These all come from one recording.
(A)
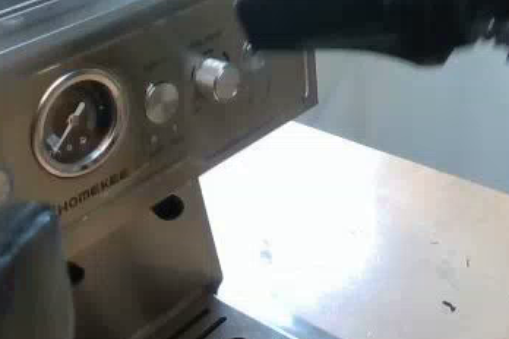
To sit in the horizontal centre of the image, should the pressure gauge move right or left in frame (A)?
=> Right.
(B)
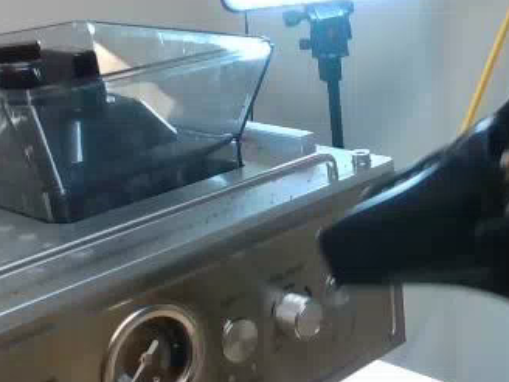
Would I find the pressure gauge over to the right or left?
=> Left.
